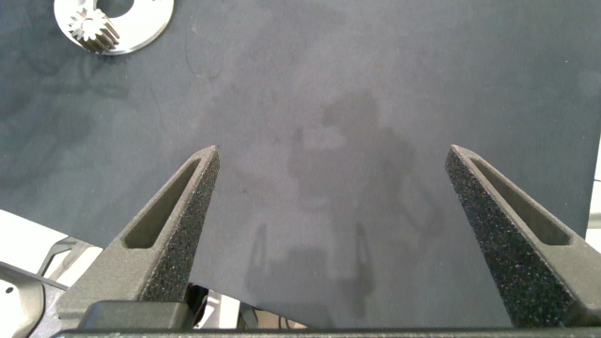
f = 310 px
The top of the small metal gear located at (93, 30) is 3 centimeters above the work surface.
